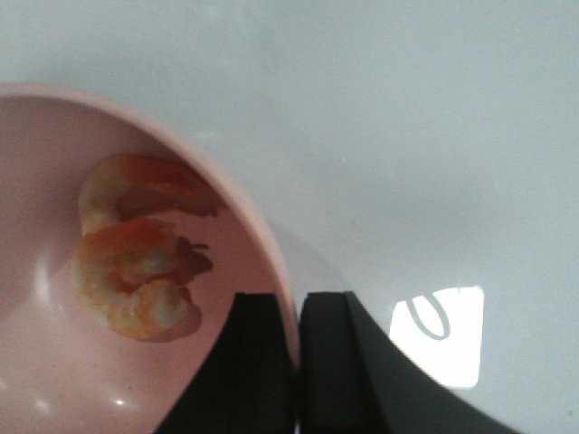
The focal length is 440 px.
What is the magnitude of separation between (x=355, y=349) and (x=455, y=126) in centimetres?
11.9

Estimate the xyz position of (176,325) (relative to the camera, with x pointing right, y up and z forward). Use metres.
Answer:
(-0.042, -0.046, 0.172)

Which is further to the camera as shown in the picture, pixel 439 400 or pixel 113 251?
pixel 113 251

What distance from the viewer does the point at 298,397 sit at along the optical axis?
0.084 metres

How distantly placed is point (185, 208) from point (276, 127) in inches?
1.98

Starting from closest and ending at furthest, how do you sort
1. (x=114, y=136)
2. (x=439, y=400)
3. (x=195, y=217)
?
(x=439, y=400), (x=114, y=136), (x=195, y=217)

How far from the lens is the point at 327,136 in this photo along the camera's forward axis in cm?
18.2

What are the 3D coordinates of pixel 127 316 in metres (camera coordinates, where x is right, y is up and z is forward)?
(-0.060, -0.041, 0.169)

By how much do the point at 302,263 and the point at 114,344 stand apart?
3.16 inches

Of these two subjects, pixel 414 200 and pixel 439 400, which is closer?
pixel 439 400

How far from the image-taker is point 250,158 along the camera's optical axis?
18.7 centimetres

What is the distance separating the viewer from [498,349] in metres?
0.181

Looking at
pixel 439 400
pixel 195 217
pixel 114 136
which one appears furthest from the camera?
pixel 195 217

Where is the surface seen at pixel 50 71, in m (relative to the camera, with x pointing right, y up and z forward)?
(-0.101, 0.058, 0.192)

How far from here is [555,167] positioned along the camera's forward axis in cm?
17.2

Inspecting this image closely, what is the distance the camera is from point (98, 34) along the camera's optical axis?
7.44 inches

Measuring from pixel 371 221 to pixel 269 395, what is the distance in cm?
11.4

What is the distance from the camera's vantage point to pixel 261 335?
94mm

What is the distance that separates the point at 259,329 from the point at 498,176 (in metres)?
0.125

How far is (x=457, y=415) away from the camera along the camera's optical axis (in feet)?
0.218

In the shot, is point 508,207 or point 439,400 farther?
point 508,207

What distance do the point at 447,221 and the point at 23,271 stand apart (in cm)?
16.4

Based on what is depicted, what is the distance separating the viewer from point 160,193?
0.165 metres
